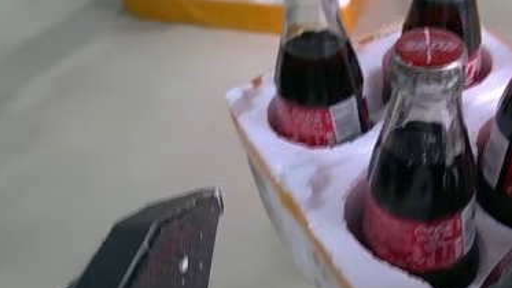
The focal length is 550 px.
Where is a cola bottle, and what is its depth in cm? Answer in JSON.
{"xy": [420, 206], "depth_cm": 21.0}
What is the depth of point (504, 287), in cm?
16.2
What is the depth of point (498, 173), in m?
0.246
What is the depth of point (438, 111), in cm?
19.6
